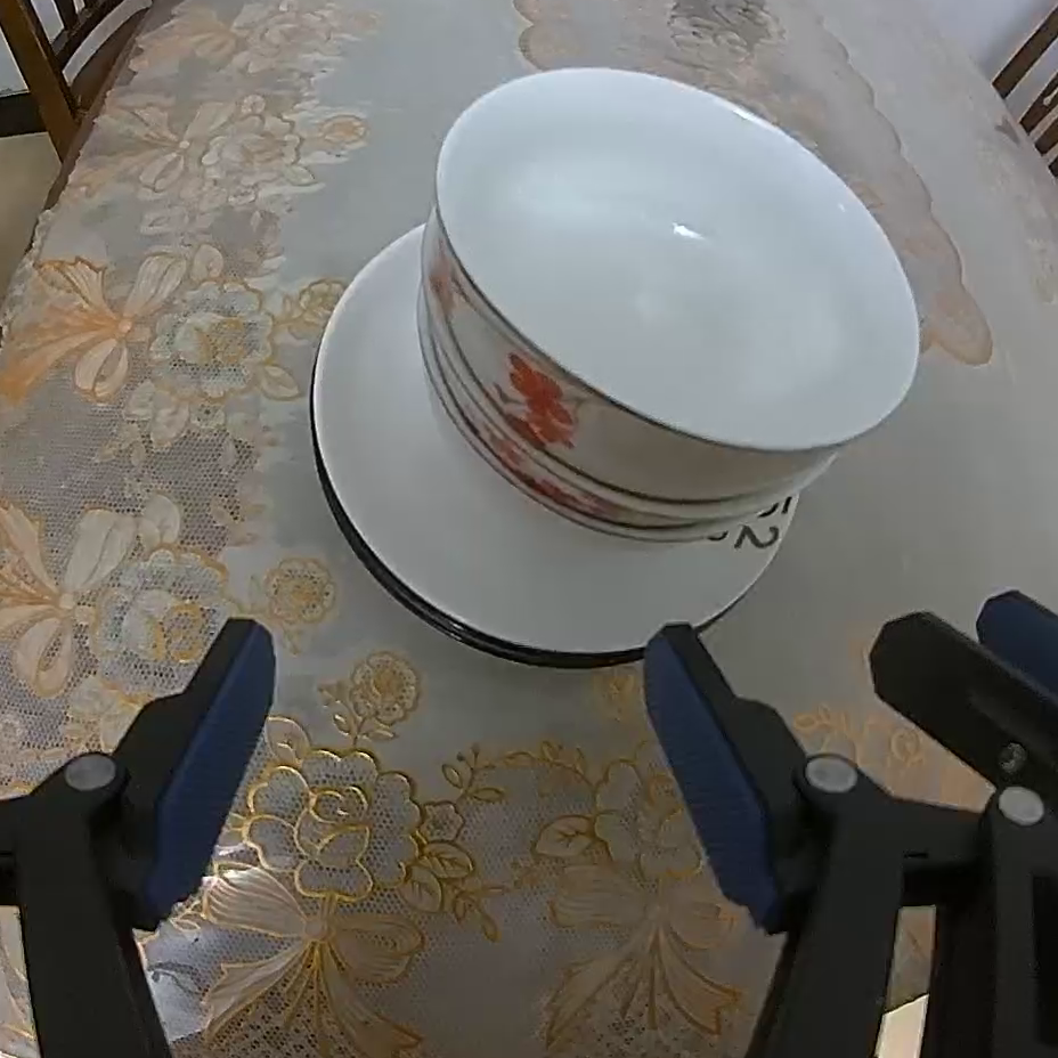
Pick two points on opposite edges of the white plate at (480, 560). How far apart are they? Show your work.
Real size ~ 15.1 cm
Edges: (320, 349), (694, 624)
Size in pixels = sqrt((694 - 320)**2 + (624 - 349)**2) = 464 px
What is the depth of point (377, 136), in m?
0.342
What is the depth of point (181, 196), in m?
0.312
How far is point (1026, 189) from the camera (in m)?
0.439
